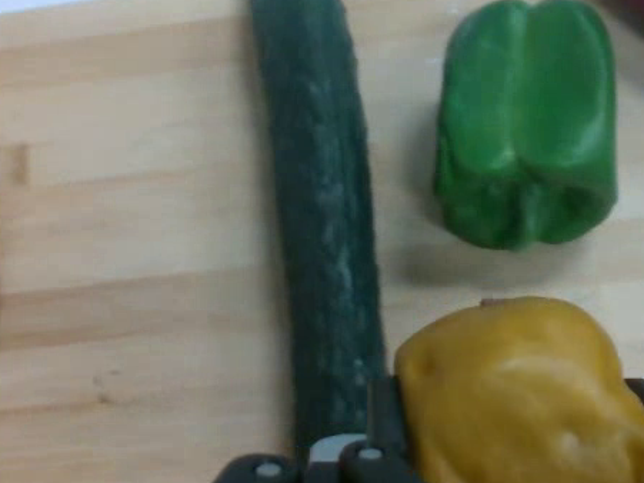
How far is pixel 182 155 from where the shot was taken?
14.63 inches

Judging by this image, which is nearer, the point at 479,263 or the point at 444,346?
the point at 444,346

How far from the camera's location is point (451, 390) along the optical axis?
15.0 cm

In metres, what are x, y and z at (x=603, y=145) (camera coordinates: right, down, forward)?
(0.092, -0.032, 0.279)

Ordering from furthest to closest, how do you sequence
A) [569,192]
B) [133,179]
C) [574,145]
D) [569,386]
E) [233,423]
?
1. [133,179]
2. [233,423]
3. [569,192]
4. [574,145]
5. [569,386]

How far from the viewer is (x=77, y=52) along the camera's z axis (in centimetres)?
39.7

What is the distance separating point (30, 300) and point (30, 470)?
68mm

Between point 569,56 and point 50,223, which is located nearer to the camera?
point 569,56

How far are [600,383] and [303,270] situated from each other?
0.170m

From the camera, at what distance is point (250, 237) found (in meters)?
0.353

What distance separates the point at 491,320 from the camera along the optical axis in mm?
161

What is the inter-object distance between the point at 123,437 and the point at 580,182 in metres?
0.195

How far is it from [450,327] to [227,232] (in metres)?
0.203

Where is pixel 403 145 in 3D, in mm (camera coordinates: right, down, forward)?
(33, -40, 354)

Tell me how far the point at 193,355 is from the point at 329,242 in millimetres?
77

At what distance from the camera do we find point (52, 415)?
0.344 m

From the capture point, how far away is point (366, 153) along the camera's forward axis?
329mm

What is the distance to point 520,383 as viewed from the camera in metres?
0.146

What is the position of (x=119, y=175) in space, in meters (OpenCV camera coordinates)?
(-0.086, -0.028, 0.374)

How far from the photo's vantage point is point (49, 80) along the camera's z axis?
1.296 feet

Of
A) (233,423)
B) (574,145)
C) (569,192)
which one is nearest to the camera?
(574,145)

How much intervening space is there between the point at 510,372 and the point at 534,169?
0.475ft
